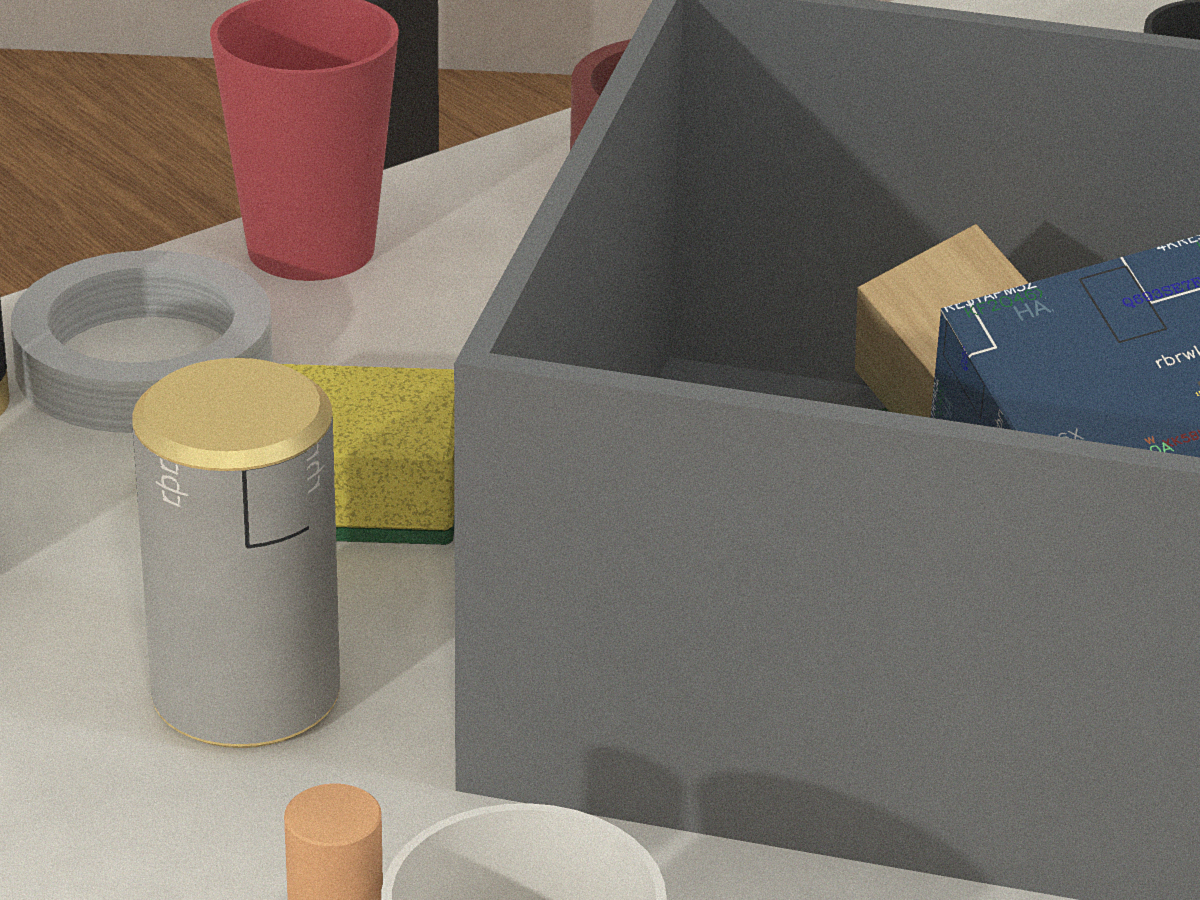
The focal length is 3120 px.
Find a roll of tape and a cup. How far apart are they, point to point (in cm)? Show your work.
Roll of tape: pixel (122, 297), depth ≈ 130.8 cm
Cup: pixel (307, 128), depth ≈ 129.5 cm
Offset across the image ≈ 10.5 cm
Depth offset = 130.8 − 129.5 = 1.3 cm
Distance = √(offset across the image² + depth offset²) = √(10.5² + 1.3²) = 10.6 cm
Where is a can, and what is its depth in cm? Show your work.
Location: (238, 550)
Opposite edges: (230, 358), (243, 747)
Span in the image = √((243 − 230)² + (747 − 358)²) = 389 px
True span ≈ 13.3 cm
Distance = focal length × true span ÷ span in the image = 3120 × 13.3 ÷ 389 = 106.7 cm
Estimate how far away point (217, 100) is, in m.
3.547
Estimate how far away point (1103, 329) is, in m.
1.025
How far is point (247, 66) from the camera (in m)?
1.282
